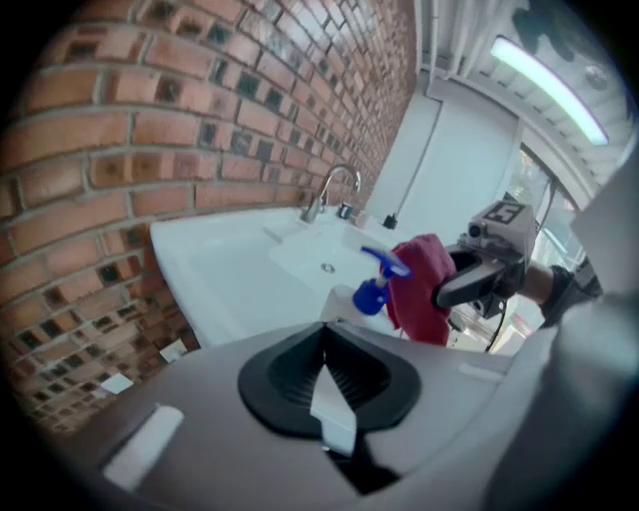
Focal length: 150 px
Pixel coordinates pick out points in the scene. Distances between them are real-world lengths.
[INFO] the point at (245, 256) distance from the point at (285, 241): 0.136 m.
[INFO] the point at (253, 244) observed depth: 0.363 m.
[INFO] the point at (205, 181) depth estimate: 0.251 m.
[INFO] the point at (301, 312) depth estimate: 0.256 m.
[INFO] the point at (284, 167) z distance from camera: 0.422 m.
[INFO] additional distance the point at (268, 236) beyond the point at (245, 256): 0.104 m.
